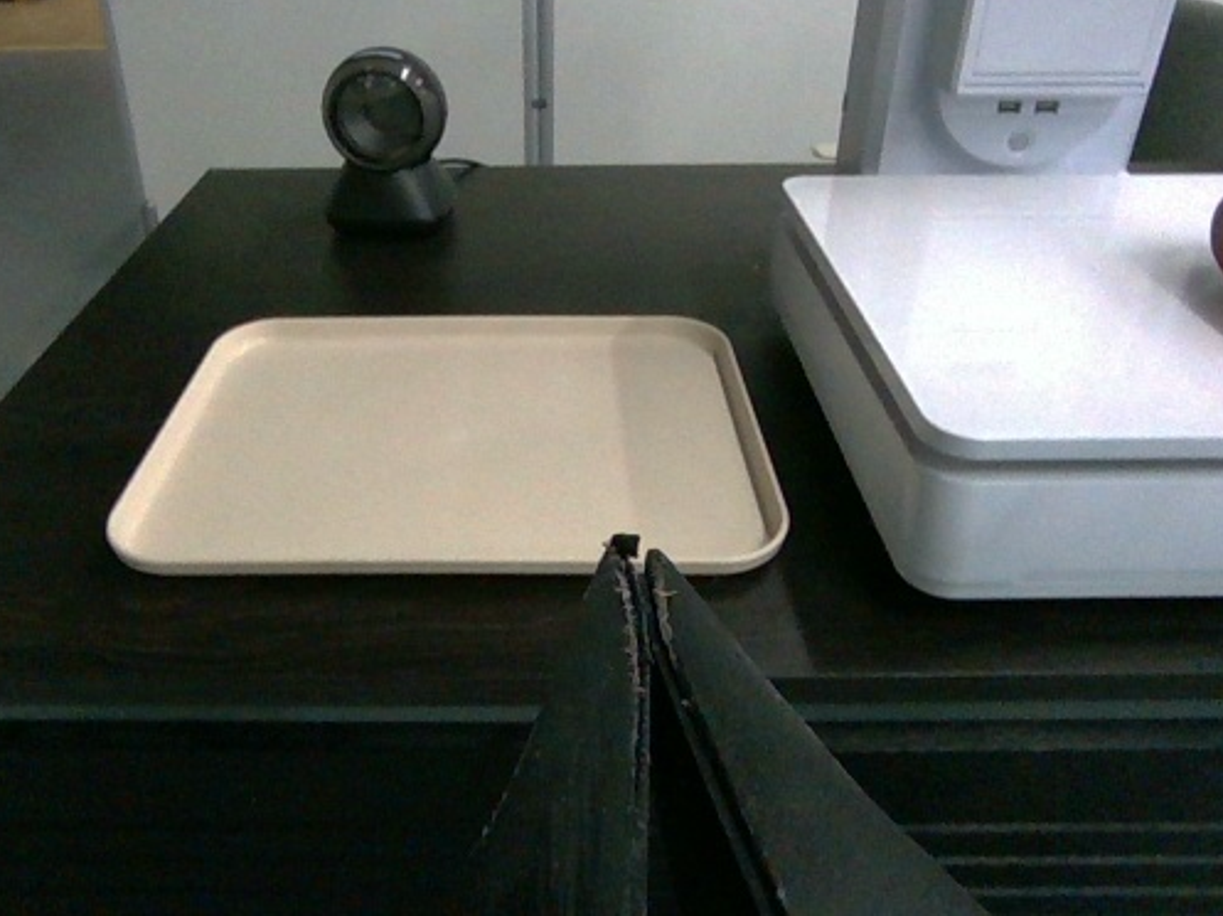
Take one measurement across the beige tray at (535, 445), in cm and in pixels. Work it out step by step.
Real size ≈ 29.8 cm
Opposite edges: (153, 445), (761, 445)
Apparent size = 761 − 153 = 608 px
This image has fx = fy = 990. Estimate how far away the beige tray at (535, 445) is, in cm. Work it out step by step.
Distance from the camera = focal length × real size ÷ apparent size = 990 × 29.8 ÷ 608 = 48.5 cm
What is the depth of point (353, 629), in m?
0.398
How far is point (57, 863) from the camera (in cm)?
41.1
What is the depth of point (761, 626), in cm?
38.9
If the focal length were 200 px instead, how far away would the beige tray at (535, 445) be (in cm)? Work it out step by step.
Distance from the camera = focal length × real size ÷ apparent size = 200 × 29.8 ÷ 608 = 9.8 cm
